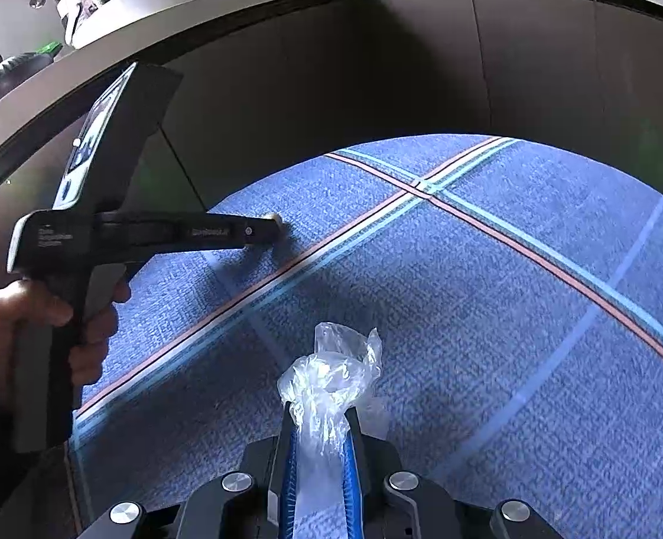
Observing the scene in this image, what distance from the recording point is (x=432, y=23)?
0.758 m

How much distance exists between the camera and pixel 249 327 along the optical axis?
0.221m

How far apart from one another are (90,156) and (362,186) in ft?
0.705

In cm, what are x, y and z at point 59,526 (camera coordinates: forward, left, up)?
(13.9, 17.6, -15.6)

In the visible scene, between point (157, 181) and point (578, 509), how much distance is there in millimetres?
581

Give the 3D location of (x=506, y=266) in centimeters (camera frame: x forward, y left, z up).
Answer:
(20.4, -10.6, 0.5)

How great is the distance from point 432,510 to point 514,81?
98.8 cm

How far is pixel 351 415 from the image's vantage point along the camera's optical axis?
10.6cm

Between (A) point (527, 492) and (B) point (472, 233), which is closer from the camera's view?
(A) point (527, 492)

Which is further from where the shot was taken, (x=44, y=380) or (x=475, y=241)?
(x=475, y=241)

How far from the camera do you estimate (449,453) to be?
0.137 metres

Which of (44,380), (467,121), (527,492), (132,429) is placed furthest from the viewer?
(467,121)

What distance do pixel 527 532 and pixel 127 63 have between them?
594 millimetres

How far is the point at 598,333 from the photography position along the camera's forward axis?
15.5cm

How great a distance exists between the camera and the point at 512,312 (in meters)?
0.180

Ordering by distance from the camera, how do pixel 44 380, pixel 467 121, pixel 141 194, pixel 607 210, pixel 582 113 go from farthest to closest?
pixel 467 121 → pixel 582 113 → pixel 141 194 → pixel 607 210 → pixel 44 380

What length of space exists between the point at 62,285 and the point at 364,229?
19.9cm

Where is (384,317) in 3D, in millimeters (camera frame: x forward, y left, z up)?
(201, -30, -26)

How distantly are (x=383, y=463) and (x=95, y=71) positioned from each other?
53.4 centimetres

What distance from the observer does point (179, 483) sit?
15.3cm

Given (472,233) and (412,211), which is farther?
(412,211)

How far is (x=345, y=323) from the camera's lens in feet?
0.671

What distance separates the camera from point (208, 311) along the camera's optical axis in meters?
0.243
